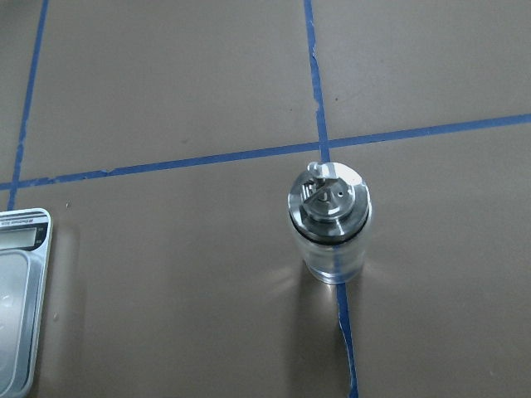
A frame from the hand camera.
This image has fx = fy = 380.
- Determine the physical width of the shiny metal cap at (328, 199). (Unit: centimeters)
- about 5.1 centimeters
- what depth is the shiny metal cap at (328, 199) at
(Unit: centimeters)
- about 23.4 centimeters
